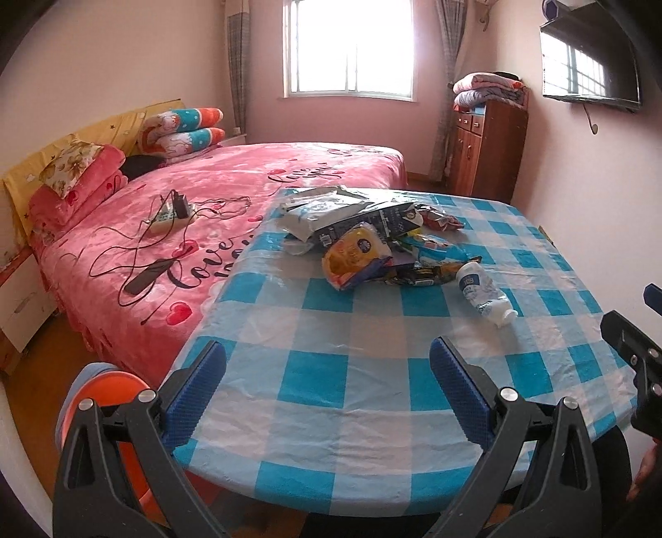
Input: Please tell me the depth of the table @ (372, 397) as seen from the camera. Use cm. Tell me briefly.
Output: Roughly 19.6 cm.
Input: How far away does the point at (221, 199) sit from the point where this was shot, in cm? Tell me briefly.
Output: It's about 83.6 cm away.
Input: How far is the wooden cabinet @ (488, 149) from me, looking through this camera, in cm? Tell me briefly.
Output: That's 121.5 cm.
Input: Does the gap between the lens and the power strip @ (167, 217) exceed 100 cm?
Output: no
